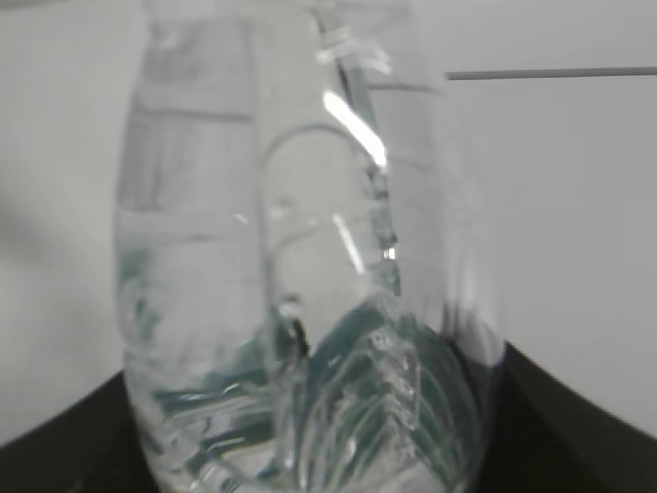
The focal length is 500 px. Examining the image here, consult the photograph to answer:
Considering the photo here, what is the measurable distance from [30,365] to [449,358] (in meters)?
0.157

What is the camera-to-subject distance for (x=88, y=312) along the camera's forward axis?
21.4 centimetres

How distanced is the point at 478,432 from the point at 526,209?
0.890ft

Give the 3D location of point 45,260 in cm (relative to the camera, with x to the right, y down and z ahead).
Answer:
(-10.8, 1.2, 19.3)

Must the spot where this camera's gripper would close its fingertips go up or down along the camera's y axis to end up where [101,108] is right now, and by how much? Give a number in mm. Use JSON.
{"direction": "up", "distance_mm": 77}

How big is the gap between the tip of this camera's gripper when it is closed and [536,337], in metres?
0.267

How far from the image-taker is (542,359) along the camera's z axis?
338 millimetres

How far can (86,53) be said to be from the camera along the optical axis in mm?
213

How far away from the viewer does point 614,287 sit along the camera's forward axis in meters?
0.339

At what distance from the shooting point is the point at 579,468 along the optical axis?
0.062 m

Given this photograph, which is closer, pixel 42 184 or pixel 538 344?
pixel 42 184

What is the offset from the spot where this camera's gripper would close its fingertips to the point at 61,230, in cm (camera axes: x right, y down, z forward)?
(-10.5, -2.4, 7.9)

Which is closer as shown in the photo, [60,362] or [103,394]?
[103,394]

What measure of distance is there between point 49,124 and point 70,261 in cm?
5.4

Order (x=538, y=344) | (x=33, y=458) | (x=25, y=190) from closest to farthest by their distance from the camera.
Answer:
(x=33, y=458) → (x=25, y=190) → (x=538, y=344)

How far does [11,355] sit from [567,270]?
1.045 feet

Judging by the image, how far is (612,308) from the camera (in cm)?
33.7

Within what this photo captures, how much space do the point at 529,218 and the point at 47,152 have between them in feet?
0.935

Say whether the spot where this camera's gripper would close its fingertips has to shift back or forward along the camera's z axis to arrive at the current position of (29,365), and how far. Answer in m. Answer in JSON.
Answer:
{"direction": "forward", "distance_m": 0.066}

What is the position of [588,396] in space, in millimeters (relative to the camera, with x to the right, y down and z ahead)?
(164, 107, 323)

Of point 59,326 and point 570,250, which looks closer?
point 59,326

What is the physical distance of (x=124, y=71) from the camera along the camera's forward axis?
0.768 feet

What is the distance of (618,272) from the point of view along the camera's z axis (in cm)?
34.0

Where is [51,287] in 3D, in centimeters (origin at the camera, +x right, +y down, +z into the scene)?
(-10.8, 2.3, 19.6)

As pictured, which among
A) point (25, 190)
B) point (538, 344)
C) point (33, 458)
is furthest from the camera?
point (538, 344)

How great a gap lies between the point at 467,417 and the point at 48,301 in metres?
0.164

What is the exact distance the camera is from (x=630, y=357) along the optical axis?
32.5 centimetres
